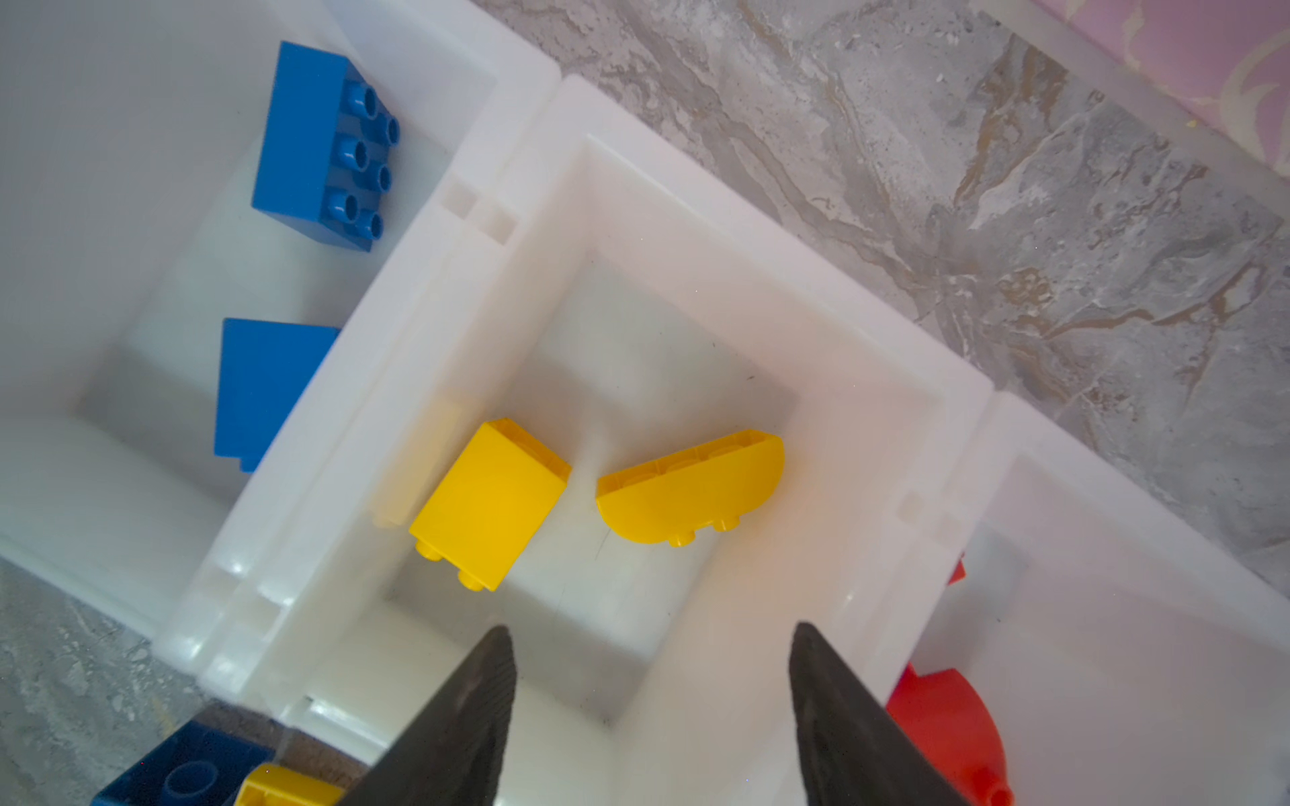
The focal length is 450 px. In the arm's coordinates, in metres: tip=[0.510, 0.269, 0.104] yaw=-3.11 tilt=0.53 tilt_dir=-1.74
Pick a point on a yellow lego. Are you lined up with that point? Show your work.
Yellow lego: at (490, 505)
Spot straight below the gripper: (622, 547)
Offset right in the picture: about -0.043 m
Offset up in the picture: about 0.021 m
Picture right, in the arm's axes = (cos(yaw), sin(yaw)) = (cos(-3.11), sin(-3.11)) = (-1.000, -0.032)
Picture up, in the arm's axes = (-sin(yaw), cos(yaw)) = (0.032, -1.000)
Move = offset right * picture right + offset up * picture up = -0.043 * (-1.000, -0.032) + 0.021 * (0.032, -1.000) = (0.044, -0.020) m
Goal = tip + move = (0.510, 0.269) + (0.044, -0.020) = (0.554, 0.249) m
Distance to move = sqrt(0.044^2 + (-0.020)^2) = 0.048 m
Lined up (within 0.02 m)? 0.048 >= 0.02, so no
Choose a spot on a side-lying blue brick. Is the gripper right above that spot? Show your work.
Side-lying blue brick: at (324, 177)
Spot straight below the gripper: (622, 547)
Offset right in the picture: about -0.093 m
Offset up in the picture: about 0.113 m
Picture right, in the arm's axes = (cos(yaw), sin(yaw)) = (cos(-3.11), sin(-3.11)) = (-1.000, -0.032)
Picture up, in the arm's axes = (-sin(yaw), cos(yaw)) = (0.032, -1.000)
Move = offset right * picture right + offset up * picture up = -0.093 * (-1.000, -0.032) + 0.113 * (0.032, -1.000) = (0.097, -0.110) m
Goal = tip + move = (0.510, 0.269) + (0.097, -0.110) = (0.607, 0.159) m
Distance to move = sqrt(0.097^2 + (-0.110)^2) = 0.147 m
Lined up (within 0.02 m)? 0.147 >= 0.02, so no
